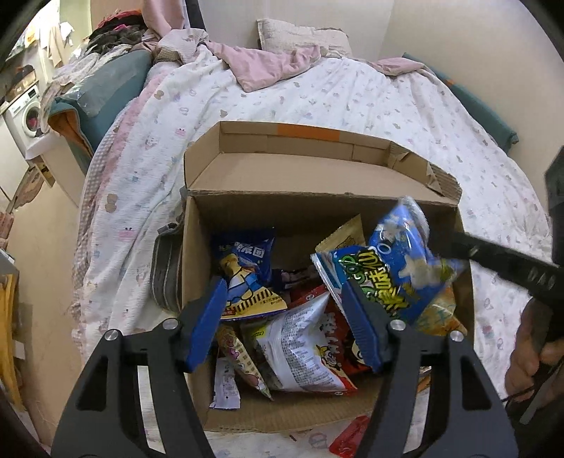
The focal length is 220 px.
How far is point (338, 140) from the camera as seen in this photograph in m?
0.316

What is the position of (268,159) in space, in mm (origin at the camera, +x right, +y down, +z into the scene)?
(-19, -86, 270)

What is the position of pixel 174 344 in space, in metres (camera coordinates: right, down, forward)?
(-0.039, 0.042, 0.062)

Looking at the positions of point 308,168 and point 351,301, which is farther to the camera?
point 308,168

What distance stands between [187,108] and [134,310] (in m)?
0.384

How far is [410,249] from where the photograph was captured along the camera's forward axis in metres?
0.146

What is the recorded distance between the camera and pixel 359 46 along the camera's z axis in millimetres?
1091

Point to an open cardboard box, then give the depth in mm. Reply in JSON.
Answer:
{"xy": [192, 254], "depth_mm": 150}

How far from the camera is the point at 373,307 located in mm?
84

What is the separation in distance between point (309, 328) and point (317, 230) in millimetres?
109

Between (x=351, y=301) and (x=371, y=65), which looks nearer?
(x=351, y=301)

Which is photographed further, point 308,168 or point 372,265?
point 308,168

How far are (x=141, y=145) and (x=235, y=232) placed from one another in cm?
23.9

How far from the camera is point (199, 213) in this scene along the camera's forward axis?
6.66 inches

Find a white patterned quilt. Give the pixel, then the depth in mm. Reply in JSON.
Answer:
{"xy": [317, 99], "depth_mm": 508}

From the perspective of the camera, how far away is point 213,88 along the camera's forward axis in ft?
1.482

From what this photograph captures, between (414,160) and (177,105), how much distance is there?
450mm

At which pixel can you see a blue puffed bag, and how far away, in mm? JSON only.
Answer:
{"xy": [388, 268], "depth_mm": 150}

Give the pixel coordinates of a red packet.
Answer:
[349, 437]

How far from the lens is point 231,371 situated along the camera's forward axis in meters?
0.158

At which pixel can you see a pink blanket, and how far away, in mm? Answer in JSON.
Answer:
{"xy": [268, 67], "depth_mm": 583}

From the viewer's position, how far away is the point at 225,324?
16.1 cm
